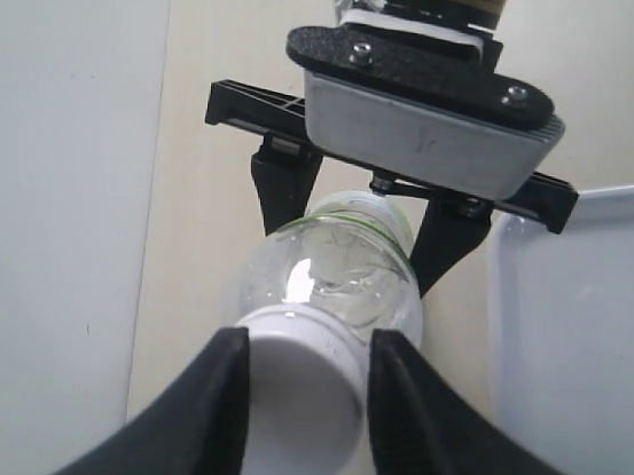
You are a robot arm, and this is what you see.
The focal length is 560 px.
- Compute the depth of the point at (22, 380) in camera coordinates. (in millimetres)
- That's 323 millimetres.
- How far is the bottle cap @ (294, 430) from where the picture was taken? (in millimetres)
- About 110 millimetres from the camera.
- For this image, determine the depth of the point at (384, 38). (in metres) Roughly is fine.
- Looks like 0.16 metres.
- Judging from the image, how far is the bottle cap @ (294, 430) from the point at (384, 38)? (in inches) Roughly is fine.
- Approximately 4 inches.
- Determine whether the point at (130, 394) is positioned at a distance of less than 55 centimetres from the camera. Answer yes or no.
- Yes.
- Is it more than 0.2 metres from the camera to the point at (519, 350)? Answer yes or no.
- Yes.
